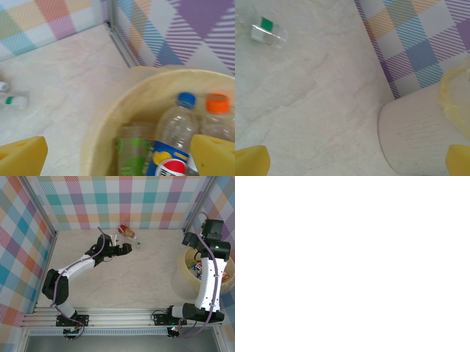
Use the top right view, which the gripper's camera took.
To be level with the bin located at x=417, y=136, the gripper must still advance 246 millimetres.
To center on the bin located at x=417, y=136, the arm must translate right.
